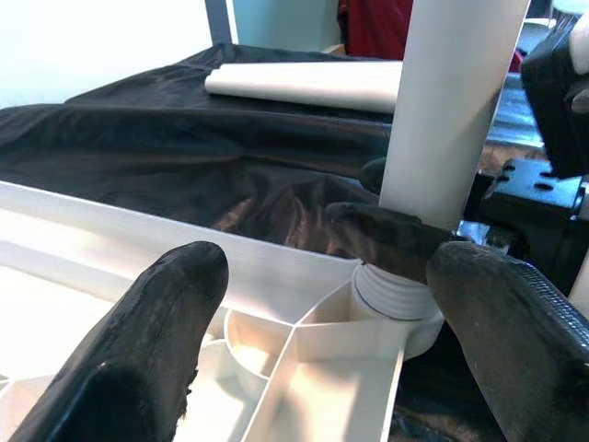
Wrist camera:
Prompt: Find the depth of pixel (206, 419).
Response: Maybe 16.4 cm.

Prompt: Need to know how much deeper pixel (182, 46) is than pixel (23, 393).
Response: It's 63.3 cm deeper.

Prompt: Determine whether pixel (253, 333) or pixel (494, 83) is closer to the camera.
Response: Should be pixel (494, 83).

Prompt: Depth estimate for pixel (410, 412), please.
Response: Around 17.3 cm.

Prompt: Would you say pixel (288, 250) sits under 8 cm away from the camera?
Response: No

